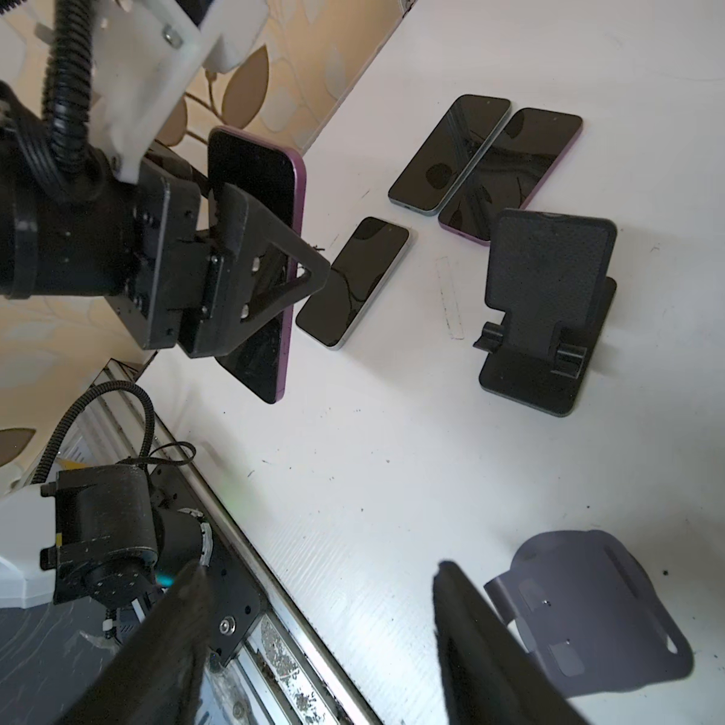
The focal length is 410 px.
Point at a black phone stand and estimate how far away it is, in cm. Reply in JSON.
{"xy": [550, 288], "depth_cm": 26.3}
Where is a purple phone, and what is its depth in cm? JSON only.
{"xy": [264, 167], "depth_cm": 18.2}
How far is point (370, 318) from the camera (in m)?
0.421
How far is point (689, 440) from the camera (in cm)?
26.6
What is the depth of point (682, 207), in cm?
32.3
